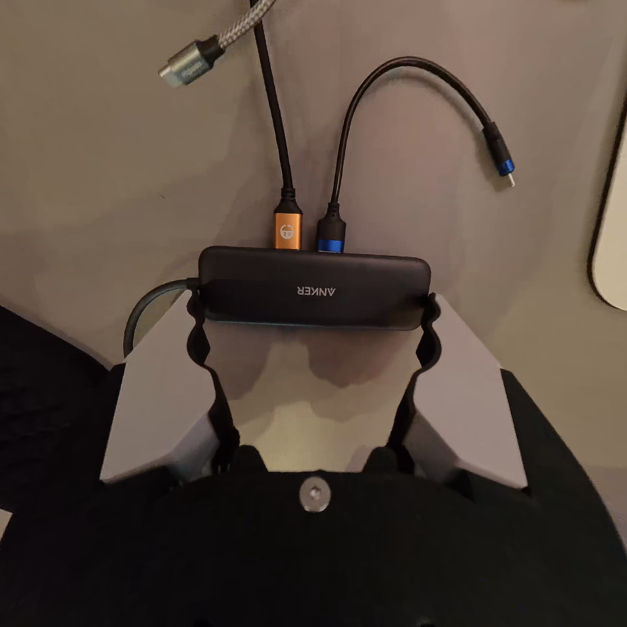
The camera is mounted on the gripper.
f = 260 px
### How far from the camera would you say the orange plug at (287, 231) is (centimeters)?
about 13.8 centimeters

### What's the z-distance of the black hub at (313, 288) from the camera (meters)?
about 0.137 meters

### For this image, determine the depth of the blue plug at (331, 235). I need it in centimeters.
about 13.8 centimeters

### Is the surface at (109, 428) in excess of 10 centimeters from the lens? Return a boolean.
false

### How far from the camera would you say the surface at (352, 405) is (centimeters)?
about 17.3 centimeters

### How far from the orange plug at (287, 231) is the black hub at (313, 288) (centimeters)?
about 3.3 centimeters

